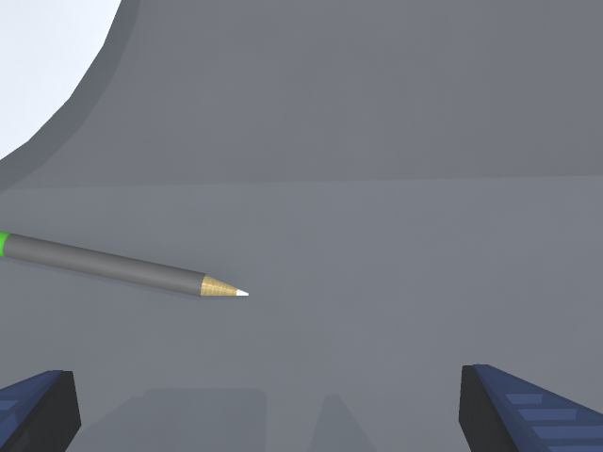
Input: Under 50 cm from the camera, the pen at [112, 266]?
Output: Yes.
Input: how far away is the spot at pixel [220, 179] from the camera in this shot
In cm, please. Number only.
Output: 21.9
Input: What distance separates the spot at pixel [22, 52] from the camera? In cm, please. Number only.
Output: 19.4
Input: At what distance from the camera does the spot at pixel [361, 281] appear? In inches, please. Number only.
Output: 9.1
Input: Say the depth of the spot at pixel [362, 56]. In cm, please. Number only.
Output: 20.5
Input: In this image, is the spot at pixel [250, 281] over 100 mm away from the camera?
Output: Yes.
